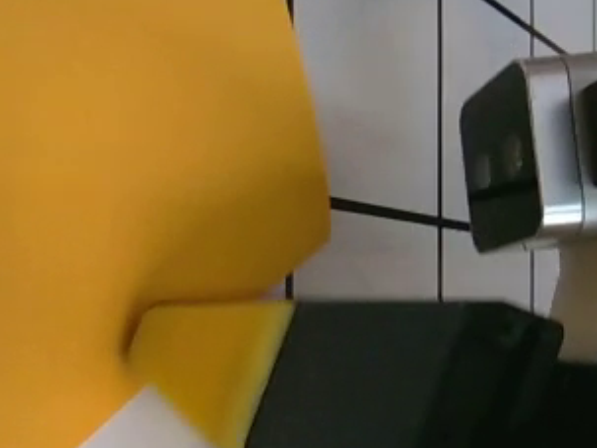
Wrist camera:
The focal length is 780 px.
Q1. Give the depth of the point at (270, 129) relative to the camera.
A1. 22.7 cm, roughly.

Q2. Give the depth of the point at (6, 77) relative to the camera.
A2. 15.5 cm, roughly.

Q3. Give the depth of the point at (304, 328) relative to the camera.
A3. 15.7 cm, roughly.

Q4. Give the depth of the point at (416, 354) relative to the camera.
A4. 15.7 cm, roughly.

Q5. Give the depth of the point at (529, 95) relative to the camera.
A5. 18.8 cm, roughly.

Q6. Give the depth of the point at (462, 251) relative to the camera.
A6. 33.2 cm, roughly.

